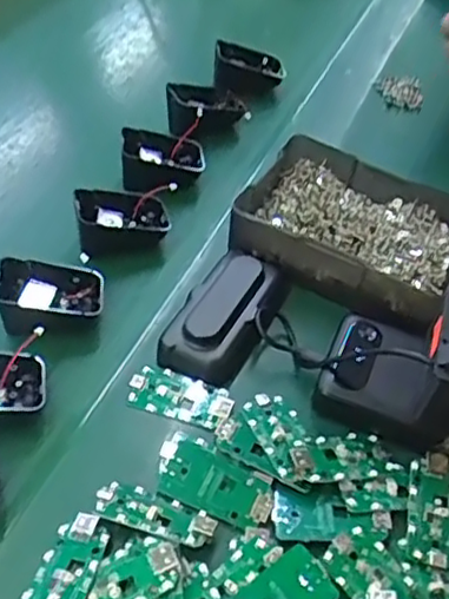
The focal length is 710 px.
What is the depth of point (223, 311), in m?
0.46
